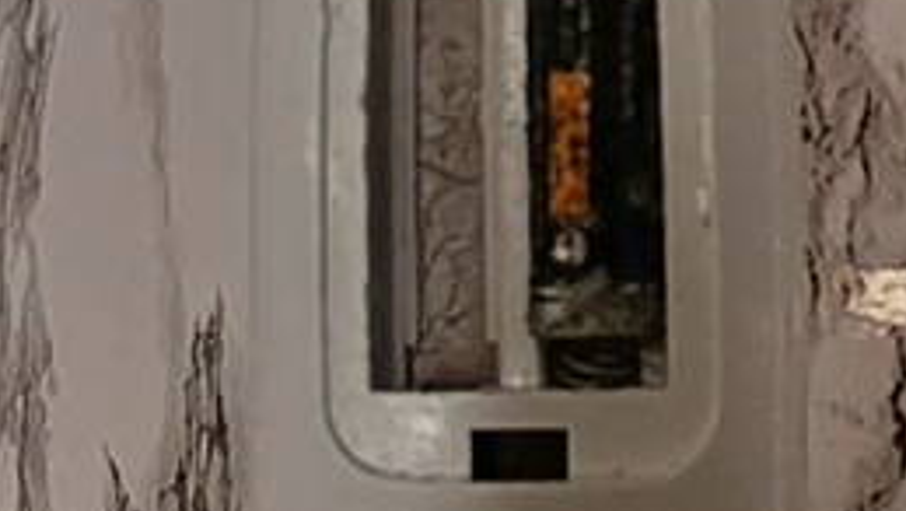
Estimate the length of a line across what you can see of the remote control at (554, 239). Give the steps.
Physical size: about 4.2 cm
Edges: (250, 239), (802, 239)
Apparent size = 802 - 250 = 552 px
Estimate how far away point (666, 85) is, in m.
0.086
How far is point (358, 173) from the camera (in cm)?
8.6
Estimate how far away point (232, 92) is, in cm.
23.3
